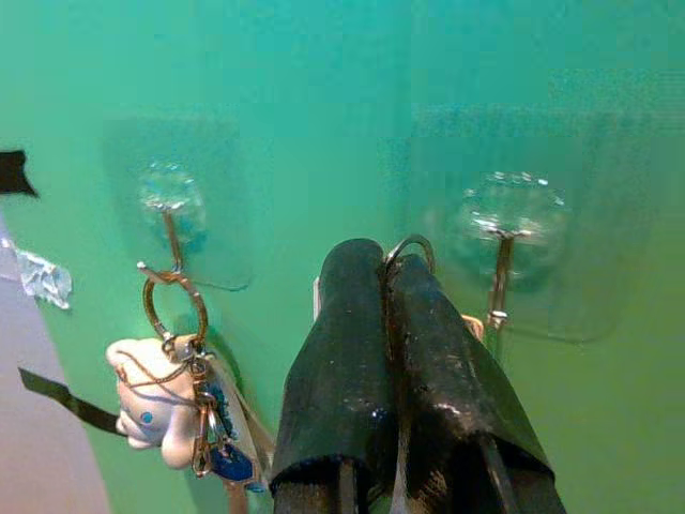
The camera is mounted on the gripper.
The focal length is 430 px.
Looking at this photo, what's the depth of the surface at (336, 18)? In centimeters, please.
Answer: 10.3 centimeters, roughly.
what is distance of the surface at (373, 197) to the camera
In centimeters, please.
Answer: Roughly 11.6 centimeters.
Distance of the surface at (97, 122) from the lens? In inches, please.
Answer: I'd estimate 5.5 inches.
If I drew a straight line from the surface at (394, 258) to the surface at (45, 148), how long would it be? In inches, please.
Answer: 5.3 inches
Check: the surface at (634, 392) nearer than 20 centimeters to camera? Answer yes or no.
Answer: yes
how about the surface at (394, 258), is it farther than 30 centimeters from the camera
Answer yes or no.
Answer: no
